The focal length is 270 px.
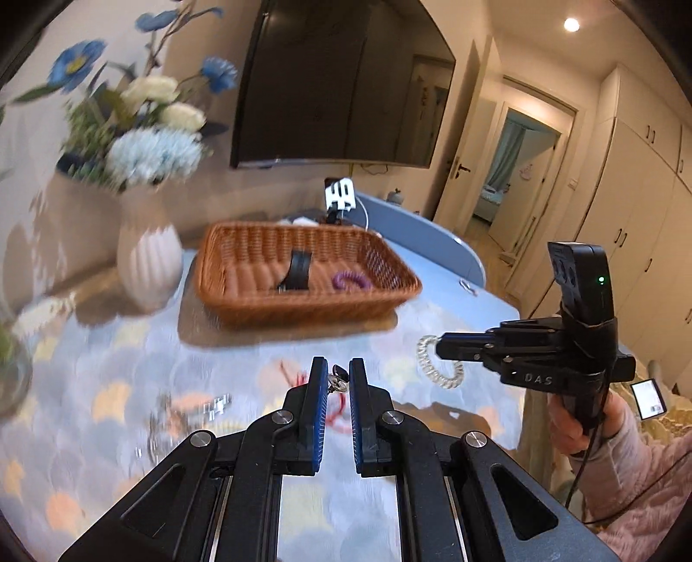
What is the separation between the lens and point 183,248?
38.4 cm

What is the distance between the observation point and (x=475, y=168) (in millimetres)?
1890

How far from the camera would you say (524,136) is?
2911 mm

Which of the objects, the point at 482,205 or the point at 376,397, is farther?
the point at 482,205

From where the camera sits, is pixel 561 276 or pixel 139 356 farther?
pixel 139 356

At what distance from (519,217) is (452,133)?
2519 mm

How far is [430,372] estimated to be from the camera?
31.7cm

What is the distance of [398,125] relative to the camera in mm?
623

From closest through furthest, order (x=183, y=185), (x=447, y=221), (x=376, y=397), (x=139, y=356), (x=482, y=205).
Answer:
(x=376, y=397)
(x=139, y=356)
(x=183, y=185)
(x=447, y=221)
(x=482, y=205)

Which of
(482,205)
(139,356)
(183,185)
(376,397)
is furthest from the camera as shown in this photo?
(482,205)

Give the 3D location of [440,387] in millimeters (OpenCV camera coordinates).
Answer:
(124, 114, 302)

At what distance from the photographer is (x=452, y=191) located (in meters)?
1.697

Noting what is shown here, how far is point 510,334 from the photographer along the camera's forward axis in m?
0.209

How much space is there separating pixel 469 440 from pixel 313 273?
37.4cm

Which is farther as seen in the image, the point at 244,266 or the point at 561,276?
the point at 244,266

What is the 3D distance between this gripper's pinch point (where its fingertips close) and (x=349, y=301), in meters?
0.174

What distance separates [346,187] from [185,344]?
479mm

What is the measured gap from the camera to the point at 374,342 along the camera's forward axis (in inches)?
13.52

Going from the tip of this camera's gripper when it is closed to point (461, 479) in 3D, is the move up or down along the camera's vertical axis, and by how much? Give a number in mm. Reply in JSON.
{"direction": "down", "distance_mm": 17}

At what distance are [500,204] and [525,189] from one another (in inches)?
24.95

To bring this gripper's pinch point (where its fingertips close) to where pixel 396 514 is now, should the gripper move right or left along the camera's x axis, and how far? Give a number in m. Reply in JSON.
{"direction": "right", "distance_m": 0.050}

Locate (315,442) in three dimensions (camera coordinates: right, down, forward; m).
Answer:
(-0.008, 0.044, 0.072)

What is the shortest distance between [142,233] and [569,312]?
430 millimetres

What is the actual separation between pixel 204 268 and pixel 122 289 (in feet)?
0.532

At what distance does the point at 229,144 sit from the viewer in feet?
1.282

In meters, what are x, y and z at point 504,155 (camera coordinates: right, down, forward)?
(2.874, -2.443, 3.530)

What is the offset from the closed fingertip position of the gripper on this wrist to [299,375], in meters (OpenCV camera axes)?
(-0.044, 0.052, 0.148)
